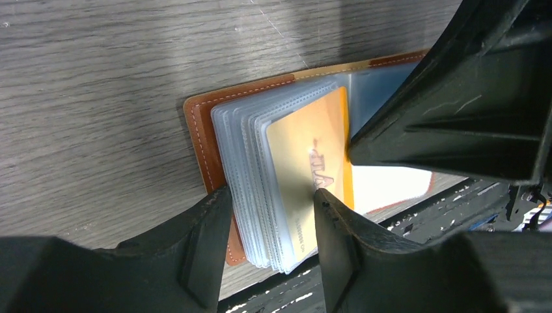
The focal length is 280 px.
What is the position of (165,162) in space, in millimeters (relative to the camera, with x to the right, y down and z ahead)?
(-53, 2, 134)

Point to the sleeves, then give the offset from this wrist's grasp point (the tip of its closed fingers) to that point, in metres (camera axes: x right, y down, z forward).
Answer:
(237, 163), offset (-0.016, -0.015, -0.017)

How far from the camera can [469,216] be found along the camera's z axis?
0.295 metres

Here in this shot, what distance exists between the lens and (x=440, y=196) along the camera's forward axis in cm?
25.7

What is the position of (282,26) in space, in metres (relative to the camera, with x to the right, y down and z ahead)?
(0.003, -0.064, 0.136)

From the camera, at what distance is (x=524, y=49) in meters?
0.099

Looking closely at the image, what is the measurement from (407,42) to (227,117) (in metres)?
0.126

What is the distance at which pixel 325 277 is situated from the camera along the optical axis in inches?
4.31

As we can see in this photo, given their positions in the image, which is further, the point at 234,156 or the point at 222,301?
the point at 222,301

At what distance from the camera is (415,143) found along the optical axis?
137 mm

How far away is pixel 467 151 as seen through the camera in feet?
0.434

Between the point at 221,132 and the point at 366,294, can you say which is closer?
the point at 366,294

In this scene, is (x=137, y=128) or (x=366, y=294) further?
(x=137, y=128)

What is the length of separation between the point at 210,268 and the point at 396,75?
137 mm

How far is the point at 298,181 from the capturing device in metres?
0.138

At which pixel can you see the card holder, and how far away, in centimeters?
(195,130), 13.3 centimeters

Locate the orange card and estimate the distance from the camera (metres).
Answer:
[306,163], 0.139 metres

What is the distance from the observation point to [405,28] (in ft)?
0.556

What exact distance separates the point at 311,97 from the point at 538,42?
0.268 feet

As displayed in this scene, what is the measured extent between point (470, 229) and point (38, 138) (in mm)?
366
